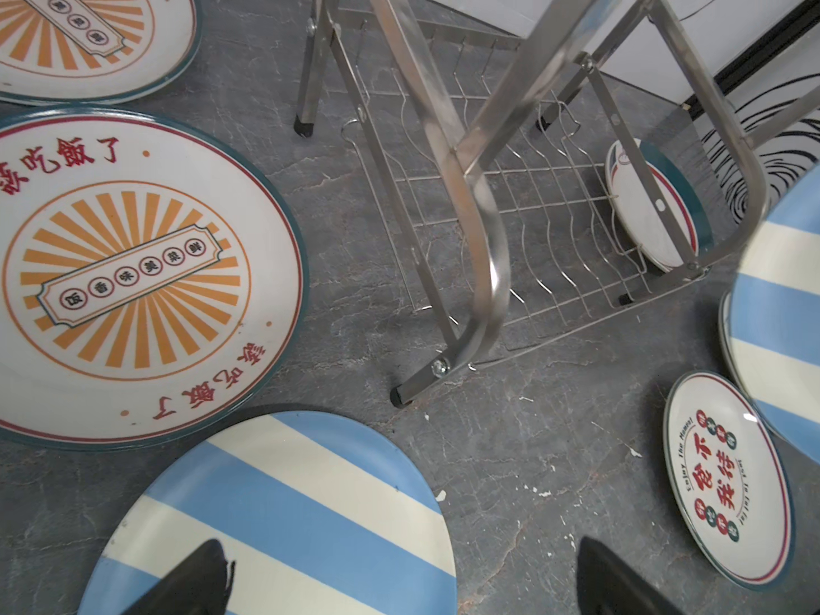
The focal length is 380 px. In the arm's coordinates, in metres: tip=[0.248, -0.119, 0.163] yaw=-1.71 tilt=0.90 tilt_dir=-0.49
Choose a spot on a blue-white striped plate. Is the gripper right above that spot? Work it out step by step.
Blue-white striped plate: pixel (315, 505)
Spot straight below the gripper: (297, 521)
Error right in the image ≈ 0.010 m
Error up in the image ≈ 0.008 m
Image right, in the arm's axes = (cos(yaw), sin(yaw)) = (cos(-1.71), sin(-1.71)) = (-0.139, -0.990)
Image up, in the arm's axes = (-sin(yaw), cos(yaw)) = (0.990, -0.139)
Move = error right * image right + error up * image up = 0.010 * (-0.139, -0.990) + 0.008 * (0.990, -0.139) = (0.007, -0.011) m
New position = tip + move = (0.248, -0.119) + (0.007, -0.011) = (0.255, -0.130) m
Length of the move = sqrt(0.007^2 + (-0.011)^2) = 0.013 m
Lined up (within 0.02 m)? 0.013 < 0.02, so yes
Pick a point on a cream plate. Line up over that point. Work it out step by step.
Cream plate: pixel (88, 253)
Spot straight below the gripper: (297, 521)
Error right in the image ≈ -0.136 m
Error up in the image ≈ 0.141 m
Image right, in the arm's axes = (cos(yaw), sin(yaw)) = (cos(-1.71), sin(-1.71)) = (-0.139, -0.990)
Image up, in the arm's axes = (-sin(yaw), cos(yaw)) = (0.990, -0.139)
Move = error right * image right + error up * image up = -0.136 * (-0.139, -0.990) + 0.141 * (0.990, -0.139) = (0.158, 0.115) m
New position = tip + move = (0.248, -0.119) + (0.158, 0.115) = (0.406, -0.004) m
Length of the move = sqrt(0.158^2 + 0.115^2) = 0.195 m
Lined up before moving (within 0.02 m)? 0.195 >= 0.02, so no
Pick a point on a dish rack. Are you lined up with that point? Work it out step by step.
Dish rack: pixel (514, 206)
Spot straight below the gripper: (297, 521)
Error right in the image ≈ 0.200 m
Error up in the image ≈ 0.285 m
Image right, in the arm's axes = (cos(yaw), sin(yaw)) = (cos(-1.71), sin(-1.71)) = (-0.139, -0.990)
Image up, in the arm's axes = (-sin(yaw), cos(yaw)) = (0.990, -0.139)
Move = error right * image right + error up * image up = 0.200 * (-0.139, -0.990) + 0.285 * (0.990, -0.139) = (0.254, -0.238) m
New position = tip + move = (0.248, -0.119) + (0.254, -0.238) = (0.502, -0.357) m
Length of the move = sqrt(0.254^2 + (-0.238)^2) = 0.348 m
Lined up (within 0.02 m)? 0.348 >= 0.02, so no
